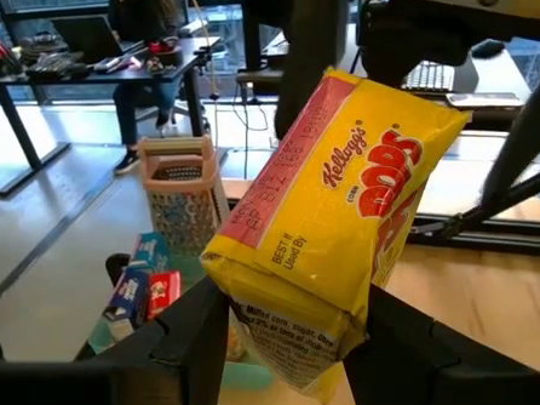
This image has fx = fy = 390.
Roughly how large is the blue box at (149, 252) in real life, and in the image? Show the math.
Physical span ~ 6.0 cm
Opposite edges: (134, 247), (170, 259)
Span in pixels = sqrt((170 - 134)**2 + (259 - 247)**2) = 38 px
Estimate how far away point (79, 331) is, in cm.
170.8
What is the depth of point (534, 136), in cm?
10.4
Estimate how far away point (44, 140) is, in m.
3.442
